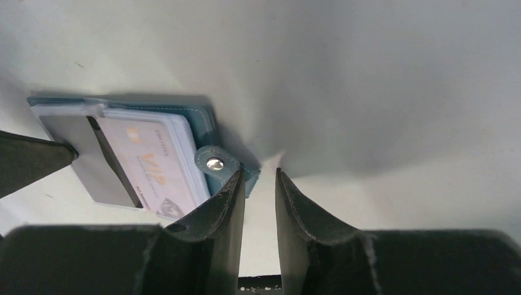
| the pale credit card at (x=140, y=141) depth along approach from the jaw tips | 2.7 cm |
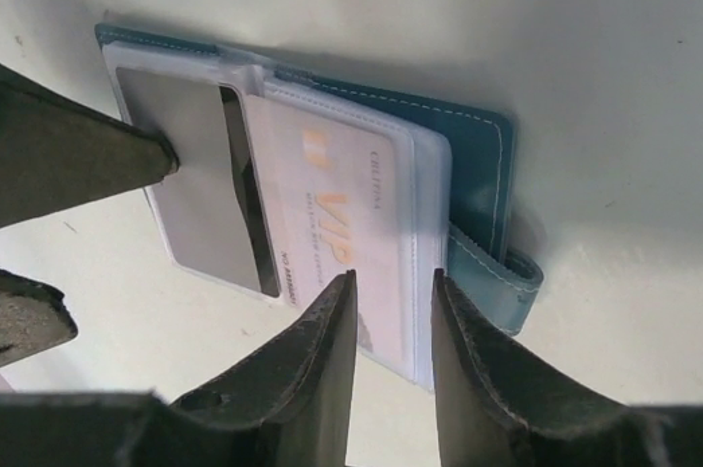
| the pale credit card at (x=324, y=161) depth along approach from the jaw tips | 3.5 cm |
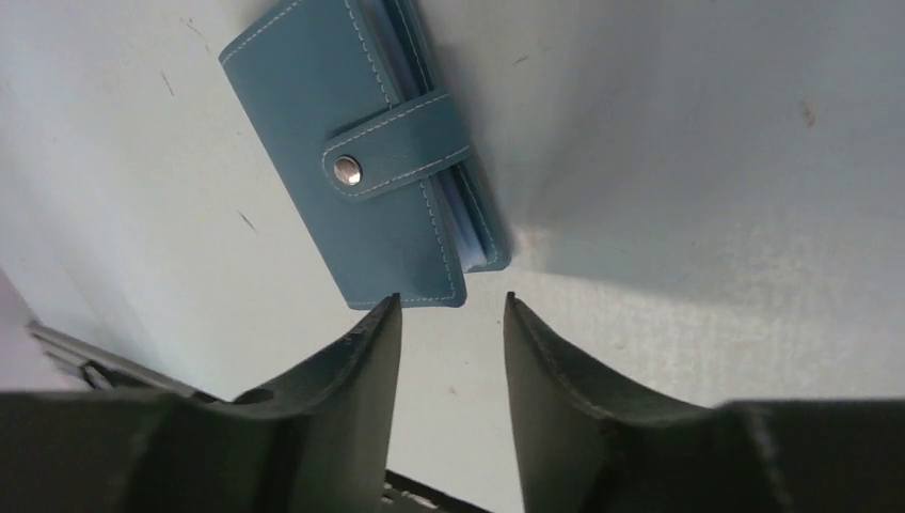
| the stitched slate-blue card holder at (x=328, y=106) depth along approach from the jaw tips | 4.7 cm |
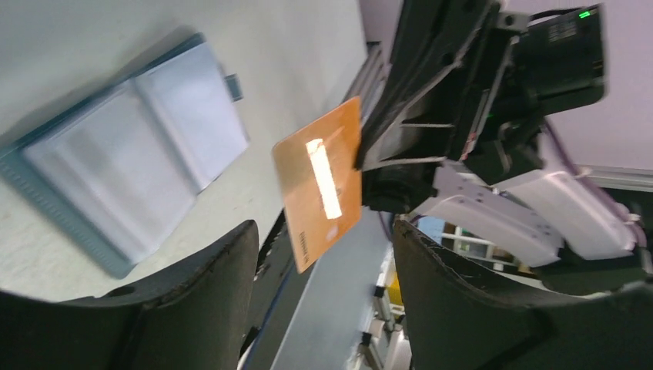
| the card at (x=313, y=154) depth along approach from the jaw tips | 2.4 cm |
